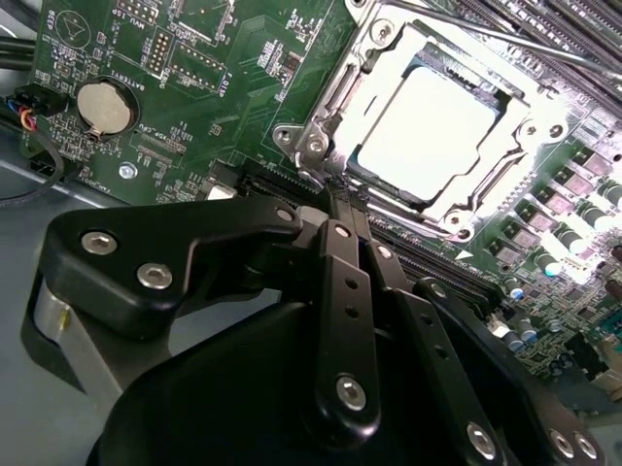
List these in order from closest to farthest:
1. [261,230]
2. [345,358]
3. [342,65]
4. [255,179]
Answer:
[345,358], [261,230], [342,65], [255,179]

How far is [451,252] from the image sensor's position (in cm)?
18.5

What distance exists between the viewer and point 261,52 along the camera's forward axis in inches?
5.55

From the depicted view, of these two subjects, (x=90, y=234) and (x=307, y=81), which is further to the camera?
(x=307, y=81)

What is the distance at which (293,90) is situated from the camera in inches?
5.82

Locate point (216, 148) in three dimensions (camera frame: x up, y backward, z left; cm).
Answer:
(3.5, -16.0, 3.9)

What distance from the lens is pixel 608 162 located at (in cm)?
15.4

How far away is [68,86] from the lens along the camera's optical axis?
0.148 m

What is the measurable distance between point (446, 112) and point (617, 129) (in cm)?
7.3

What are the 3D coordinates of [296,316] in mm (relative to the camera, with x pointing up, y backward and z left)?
(-19, -84, 3)

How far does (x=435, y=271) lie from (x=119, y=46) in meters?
0.165

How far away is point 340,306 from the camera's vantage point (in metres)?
0.082

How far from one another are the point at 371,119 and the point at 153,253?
100 millimetres

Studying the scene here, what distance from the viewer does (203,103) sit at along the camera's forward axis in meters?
0.151

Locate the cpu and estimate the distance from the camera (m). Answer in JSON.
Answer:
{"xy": [433, 131], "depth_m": 0.147}

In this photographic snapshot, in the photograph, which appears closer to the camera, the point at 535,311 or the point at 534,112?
the point at 534,112

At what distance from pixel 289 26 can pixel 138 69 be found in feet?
0.194

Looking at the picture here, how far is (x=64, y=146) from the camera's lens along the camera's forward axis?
16.1 cm
